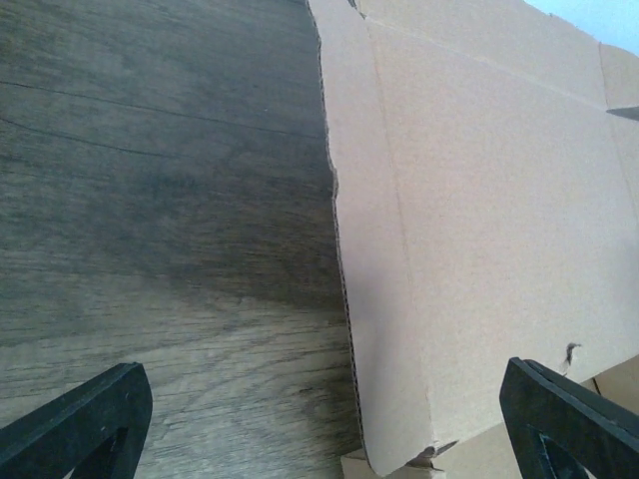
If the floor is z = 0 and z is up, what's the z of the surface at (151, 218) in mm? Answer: 0
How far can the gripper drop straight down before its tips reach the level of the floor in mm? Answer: 129
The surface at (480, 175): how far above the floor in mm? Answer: 96
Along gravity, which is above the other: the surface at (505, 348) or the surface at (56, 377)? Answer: surface at (505, 348)
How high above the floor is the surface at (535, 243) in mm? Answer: 86
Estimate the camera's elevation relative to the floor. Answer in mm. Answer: 221
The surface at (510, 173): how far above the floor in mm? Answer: 94
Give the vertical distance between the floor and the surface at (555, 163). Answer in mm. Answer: 90
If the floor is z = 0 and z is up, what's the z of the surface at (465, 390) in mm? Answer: 88
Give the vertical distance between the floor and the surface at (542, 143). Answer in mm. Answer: 93
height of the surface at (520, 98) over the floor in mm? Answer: 99
